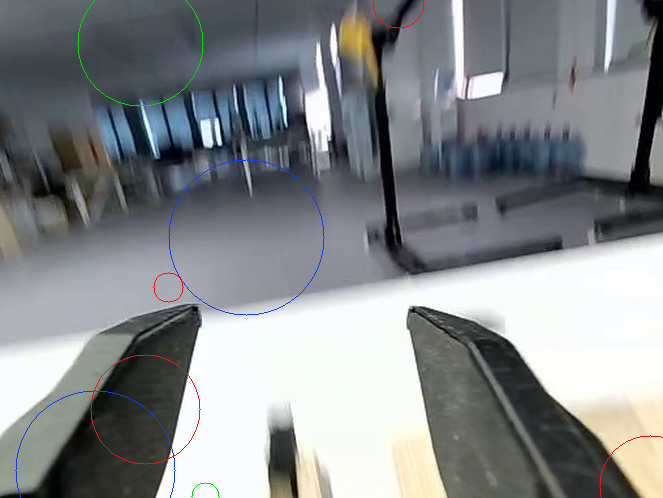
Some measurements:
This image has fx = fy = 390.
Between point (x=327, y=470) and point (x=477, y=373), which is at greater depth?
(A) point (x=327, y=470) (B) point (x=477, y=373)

A

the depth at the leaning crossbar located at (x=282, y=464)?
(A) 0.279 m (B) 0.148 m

A

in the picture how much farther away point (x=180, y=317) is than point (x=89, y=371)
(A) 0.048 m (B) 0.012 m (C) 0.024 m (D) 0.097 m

C

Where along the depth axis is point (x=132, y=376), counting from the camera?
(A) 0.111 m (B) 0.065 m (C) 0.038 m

B

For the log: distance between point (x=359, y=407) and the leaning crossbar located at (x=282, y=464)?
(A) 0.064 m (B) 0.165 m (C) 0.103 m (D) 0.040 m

C

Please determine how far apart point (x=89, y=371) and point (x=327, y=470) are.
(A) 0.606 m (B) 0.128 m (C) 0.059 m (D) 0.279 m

D

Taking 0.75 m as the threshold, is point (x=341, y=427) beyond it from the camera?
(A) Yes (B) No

B

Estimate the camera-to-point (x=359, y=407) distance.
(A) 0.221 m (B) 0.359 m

B

